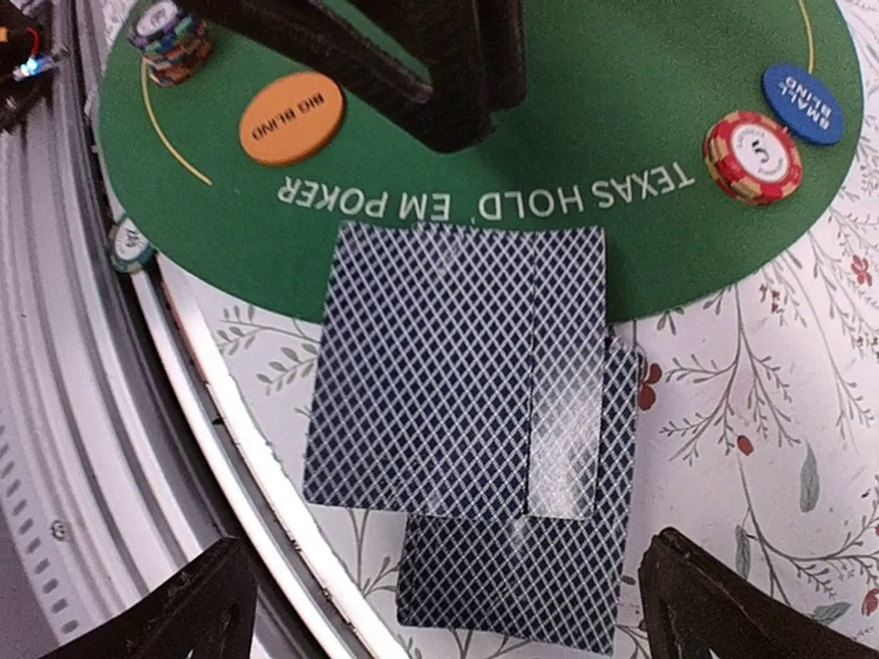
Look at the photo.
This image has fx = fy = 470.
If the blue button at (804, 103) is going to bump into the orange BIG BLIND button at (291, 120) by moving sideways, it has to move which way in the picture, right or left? left
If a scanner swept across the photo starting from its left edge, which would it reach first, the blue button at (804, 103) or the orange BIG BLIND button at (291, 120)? the orange BIG BLIND button
